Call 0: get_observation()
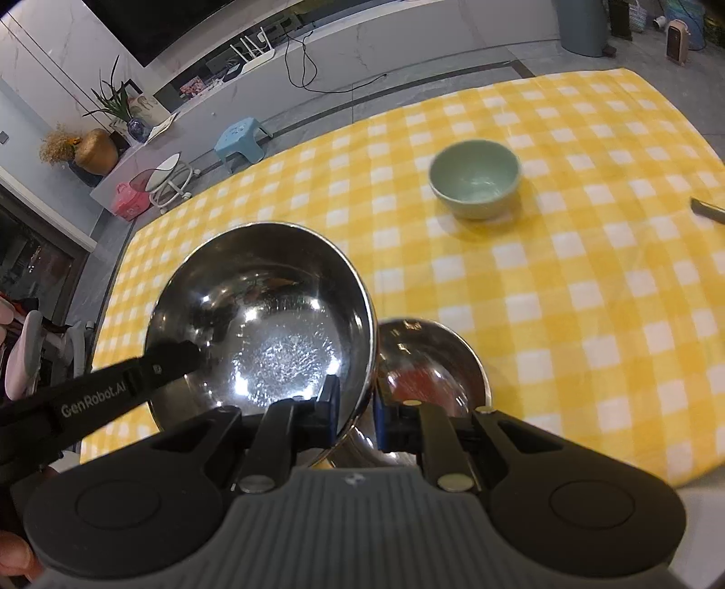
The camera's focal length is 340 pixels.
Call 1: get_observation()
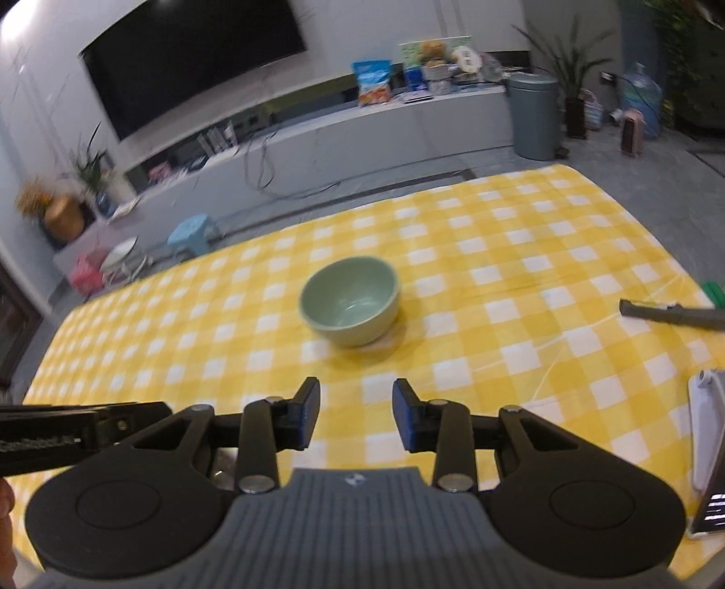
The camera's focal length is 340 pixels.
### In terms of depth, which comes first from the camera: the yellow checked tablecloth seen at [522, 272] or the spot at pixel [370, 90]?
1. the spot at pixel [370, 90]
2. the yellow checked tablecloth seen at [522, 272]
2. the yellow checked tablecloth seen at [522, 272]

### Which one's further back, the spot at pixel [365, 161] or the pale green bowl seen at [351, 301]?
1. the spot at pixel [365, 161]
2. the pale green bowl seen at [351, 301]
1. the spot at pixel [365, 161]

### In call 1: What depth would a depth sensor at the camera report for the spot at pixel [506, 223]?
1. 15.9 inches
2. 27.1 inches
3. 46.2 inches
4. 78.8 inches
1. 15.9 inches

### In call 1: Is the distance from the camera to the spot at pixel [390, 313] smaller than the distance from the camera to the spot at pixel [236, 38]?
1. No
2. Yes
2. Yes

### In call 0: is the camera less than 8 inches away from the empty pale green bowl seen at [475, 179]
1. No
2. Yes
1. No

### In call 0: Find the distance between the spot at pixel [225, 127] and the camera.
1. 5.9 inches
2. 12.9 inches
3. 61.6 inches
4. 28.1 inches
3. 61.6 inches

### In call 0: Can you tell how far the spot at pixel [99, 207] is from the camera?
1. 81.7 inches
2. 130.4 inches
1. 81.7 inches

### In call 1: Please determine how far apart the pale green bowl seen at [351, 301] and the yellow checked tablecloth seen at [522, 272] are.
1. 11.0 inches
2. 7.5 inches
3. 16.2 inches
2. 7.5 inches

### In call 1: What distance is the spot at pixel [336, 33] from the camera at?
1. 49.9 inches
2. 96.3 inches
1. 49.9 inches

